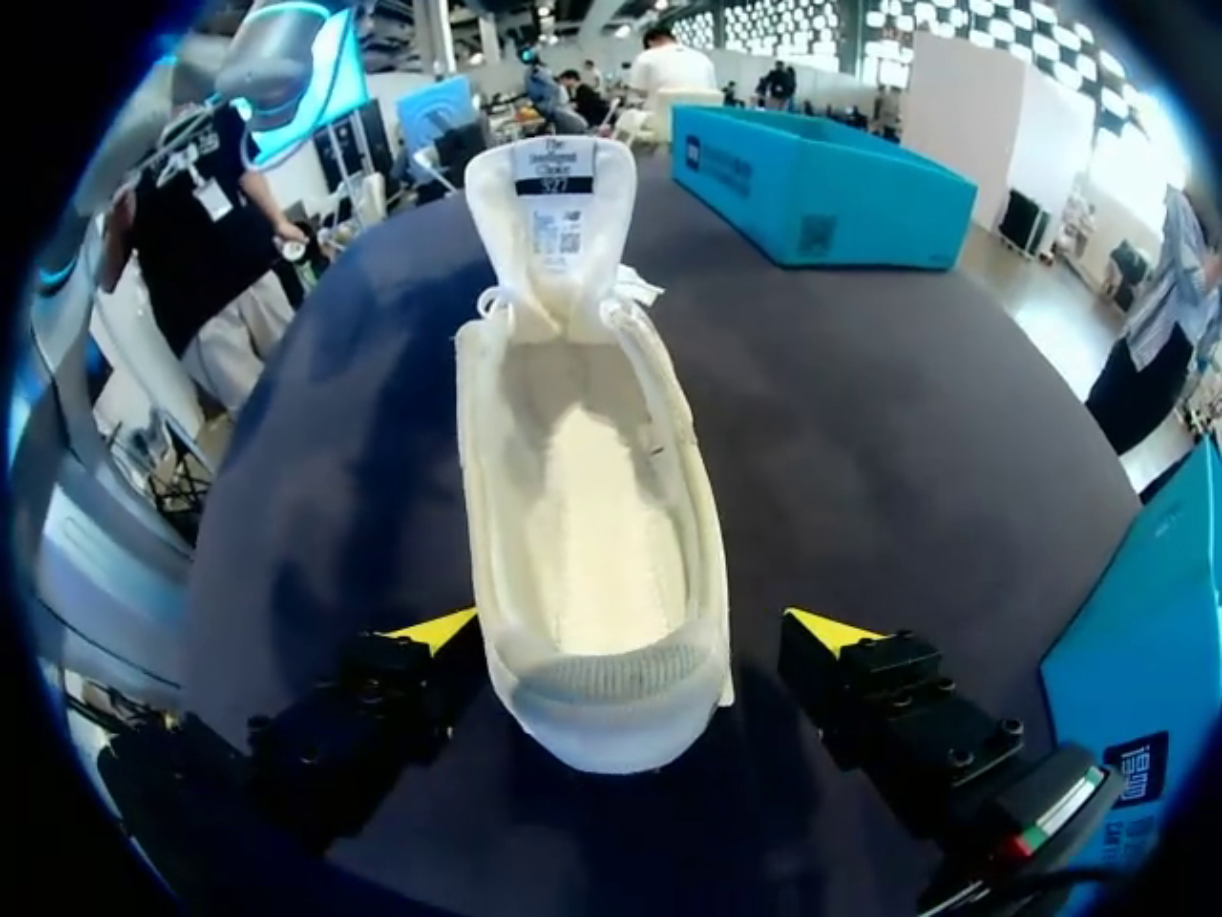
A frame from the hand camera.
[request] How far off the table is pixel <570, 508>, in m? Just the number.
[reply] 0.018
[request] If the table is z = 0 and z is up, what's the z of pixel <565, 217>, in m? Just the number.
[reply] 0.128
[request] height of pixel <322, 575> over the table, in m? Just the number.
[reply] 0.000
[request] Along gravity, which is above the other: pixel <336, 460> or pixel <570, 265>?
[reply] pixel <570, 265>
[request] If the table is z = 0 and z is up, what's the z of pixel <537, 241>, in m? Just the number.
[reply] 0.118
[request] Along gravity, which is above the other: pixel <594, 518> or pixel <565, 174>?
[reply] pixel <565, 174>
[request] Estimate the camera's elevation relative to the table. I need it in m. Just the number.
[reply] 0.187
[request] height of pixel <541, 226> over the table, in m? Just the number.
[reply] 0.124
